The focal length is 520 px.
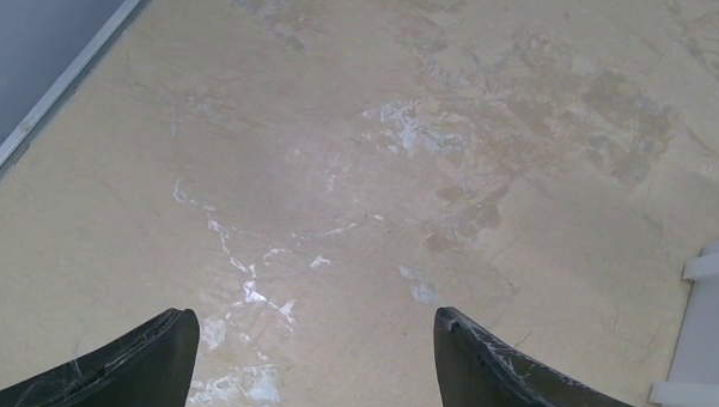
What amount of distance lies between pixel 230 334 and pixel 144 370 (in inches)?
9.14

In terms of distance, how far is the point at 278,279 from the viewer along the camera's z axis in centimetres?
34.0

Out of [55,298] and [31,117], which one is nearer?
[55,298]

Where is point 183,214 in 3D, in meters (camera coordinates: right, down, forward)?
(-0.121, 0.008, 0.348)

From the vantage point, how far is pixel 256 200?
13.98 inches

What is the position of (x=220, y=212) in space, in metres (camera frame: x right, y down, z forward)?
(-0.096, 0.007, 0.351)

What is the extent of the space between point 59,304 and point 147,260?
62mm

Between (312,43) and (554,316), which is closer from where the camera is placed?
(554,316)

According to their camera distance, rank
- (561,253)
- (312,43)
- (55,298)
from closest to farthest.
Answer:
(55,298), (561,253), (312,43)

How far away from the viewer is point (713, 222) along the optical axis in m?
0.380

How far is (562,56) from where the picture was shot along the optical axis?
1.352ft

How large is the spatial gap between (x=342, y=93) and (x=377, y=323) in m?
0.169

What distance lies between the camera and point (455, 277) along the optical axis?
13.81 inches

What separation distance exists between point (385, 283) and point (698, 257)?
0.712 feet

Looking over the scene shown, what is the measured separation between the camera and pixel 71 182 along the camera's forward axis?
0.348 m

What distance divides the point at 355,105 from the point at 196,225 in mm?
143

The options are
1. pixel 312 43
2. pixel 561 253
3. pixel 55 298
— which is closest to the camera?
pixel 55 298

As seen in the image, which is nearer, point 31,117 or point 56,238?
point 56,238

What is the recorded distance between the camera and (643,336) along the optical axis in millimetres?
349

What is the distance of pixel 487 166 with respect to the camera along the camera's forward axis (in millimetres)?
378

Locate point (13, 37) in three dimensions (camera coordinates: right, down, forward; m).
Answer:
(-0.240, -0.115, 0.352)

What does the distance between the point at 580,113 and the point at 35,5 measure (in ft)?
1.317

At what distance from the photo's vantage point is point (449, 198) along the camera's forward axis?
36.8cm
